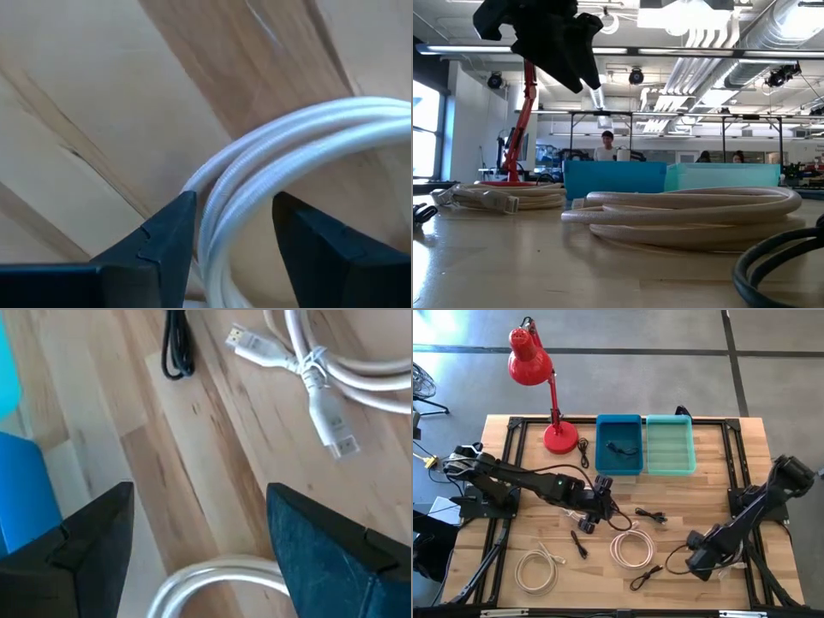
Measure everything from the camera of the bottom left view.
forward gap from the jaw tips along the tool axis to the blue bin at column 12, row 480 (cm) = 13.9
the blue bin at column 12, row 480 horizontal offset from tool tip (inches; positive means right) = -5.2
